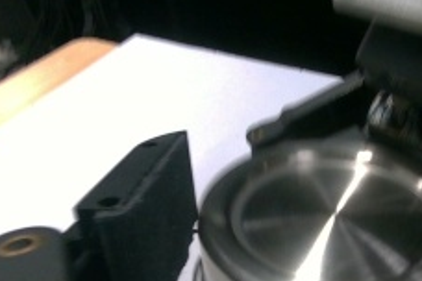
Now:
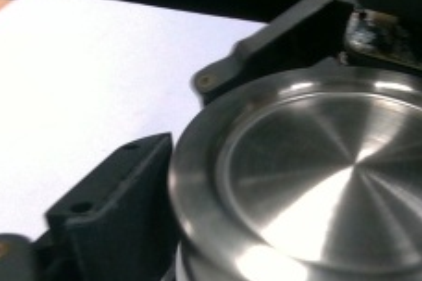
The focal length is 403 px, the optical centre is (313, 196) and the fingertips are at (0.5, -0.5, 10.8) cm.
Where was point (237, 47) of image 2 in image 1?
[284, 112]
